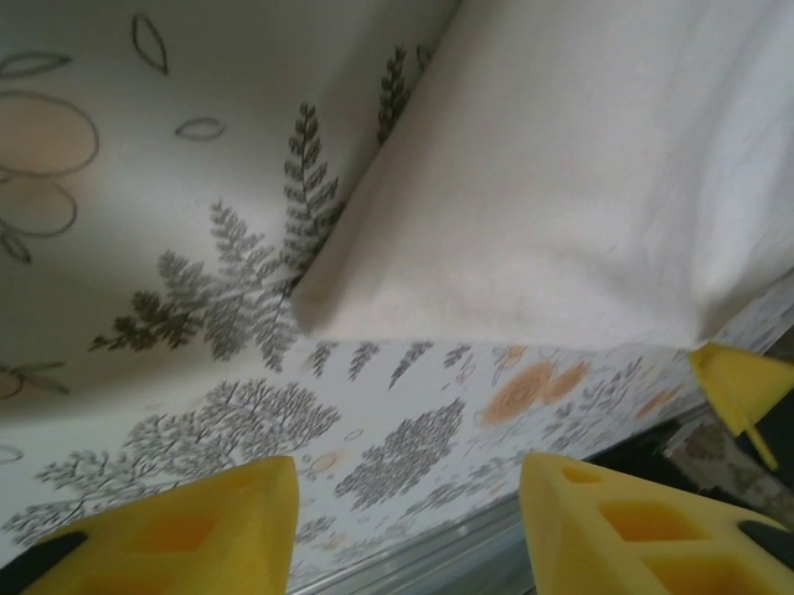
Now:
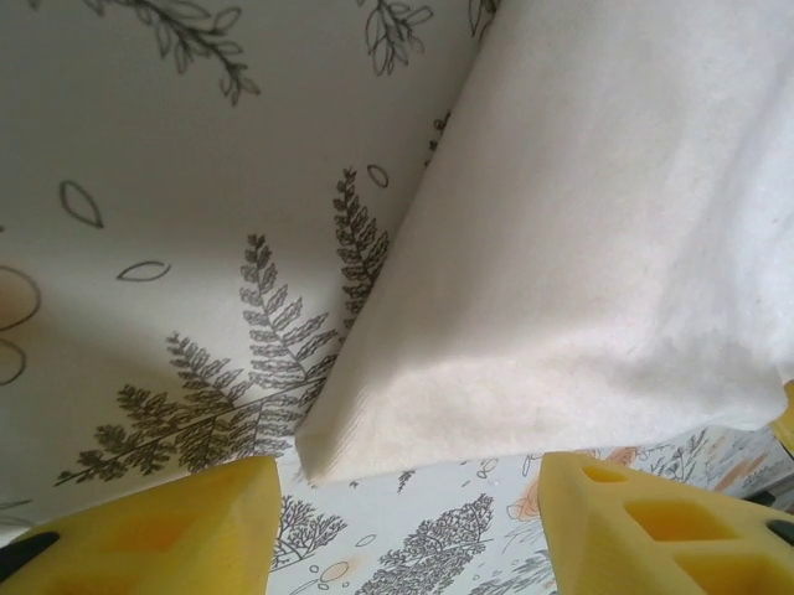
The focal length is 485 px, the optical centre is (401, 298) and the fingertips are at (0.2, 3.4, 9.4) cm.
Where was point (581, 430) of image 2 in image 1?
[553, 324]
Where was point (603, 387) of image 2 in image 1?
[582, 281]
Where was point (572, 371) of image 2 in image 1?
[559, 259]
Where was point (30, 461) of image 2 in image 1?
[69, 321]
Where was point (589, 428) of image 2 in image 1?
[560, 322]
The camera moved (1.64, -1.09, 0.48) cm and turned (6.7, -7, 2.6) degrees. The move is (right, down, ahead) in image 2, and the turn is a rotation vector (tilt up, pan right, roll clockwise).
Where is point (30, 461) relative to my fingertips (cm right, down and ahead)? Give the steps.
Match in image 1: (69, 321)
Lens distortion: small
Corrected for the turn = (69, 321) rotated by (-6.7, 7, -2.6) degrees = (148, 388)
Parallax in x = 148 - 30 = 118 px
Pixels from centre = 148 - 401 = -253 px
Depth = (focal length × move right - pixels from centre × move ahead) / parallax = (485 × 1.64 - (-253) × 0.48) / 118 = (795.4 - (-121.44)) / 118 = 916.84 / 118 = 7.8 cm
Right of the camera = (x - centre x) × depth / focal length = (30 - 401) × 7.8 / 485 = -6.0 cm
Down from the camera = (y - centre y) × depth / focal length = (461 - 298) × 7.8 / 485 = 2.6 cm
From the fingertips = (right, down, depth) - fingertips = (-6.0, 2.6, 7.8) - (0.2, 3.4, 9.4) = (-6.2, -0.8, -1.6) cm
Between the fingers? no
